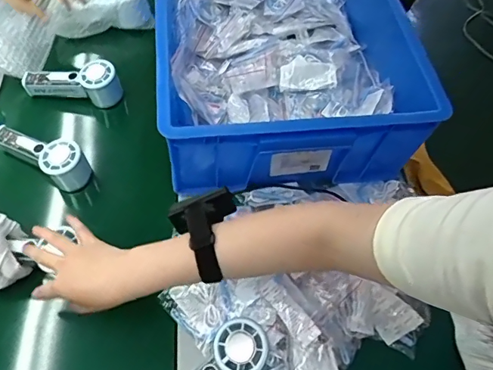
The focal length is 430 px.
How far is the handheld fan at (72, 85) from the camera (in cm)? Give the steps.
Opposite edges: (30, 96), (119, 79)
Physical span ≈ 14.9 cm
Span in the image = √((119 − 30)² + (96 − 79)²) = 91 px
Distance = focal length × physical span / span in the image = 430 × 14.9 / 91 = 70.4 cm
